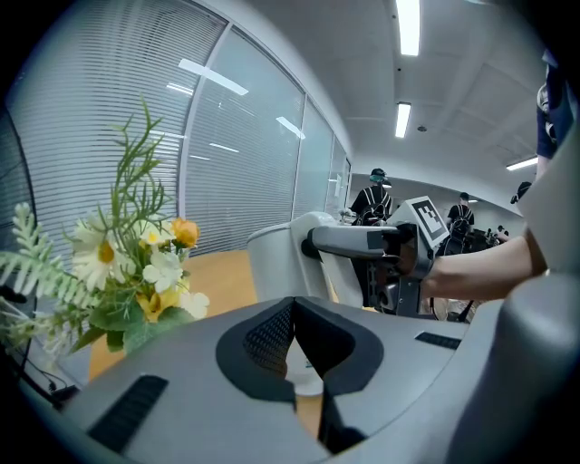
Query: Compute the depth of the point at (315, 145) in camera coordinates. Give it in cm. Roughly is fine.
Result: 159
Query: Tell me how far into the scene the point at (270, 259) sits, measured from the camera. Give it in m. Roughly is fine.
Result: 0.19
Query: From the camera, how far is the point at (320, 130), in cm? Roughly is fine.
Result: 160
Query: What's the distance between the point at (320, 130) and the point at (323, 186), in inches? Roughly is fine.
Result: 32
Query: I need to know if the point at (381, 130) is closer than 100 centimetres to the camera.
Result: no
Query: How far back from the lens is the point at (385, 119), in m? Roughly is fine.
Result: 2.06
